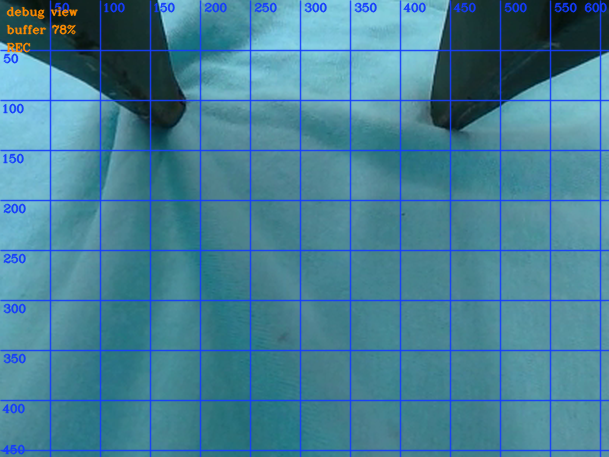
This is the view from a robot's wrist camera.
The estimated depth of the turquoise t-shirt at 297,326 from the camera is 4.6 inches.
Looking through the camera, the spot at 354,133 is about 5.6 inches away.
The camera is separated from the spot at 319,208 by 5.2 inches.
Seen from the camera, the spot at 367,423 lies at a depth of 4.2 inches.
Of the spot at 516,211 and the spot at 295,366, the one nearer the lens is the spot at 295,366.
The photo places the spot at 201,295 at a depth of 4.7 inches.
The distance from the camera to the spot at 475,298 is 4.8 inches.
